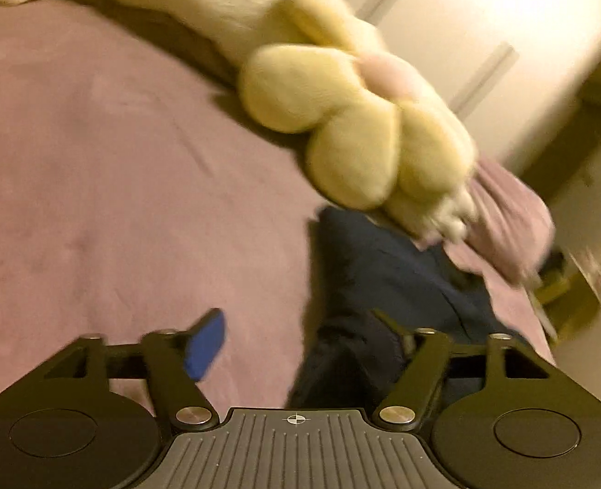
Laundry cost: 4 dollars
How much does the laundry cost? The laundry costs 4 dollars.
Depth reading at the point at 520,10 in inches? approximately 56.1 in
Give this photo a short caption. Gripper over a pink bed
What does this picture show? A robot gripper's view of a bed with a pink cover, a dark piece of clothing and pale yellow plush items on it.
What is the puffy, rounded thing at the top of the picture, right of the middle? A yellow flower-shaped plush
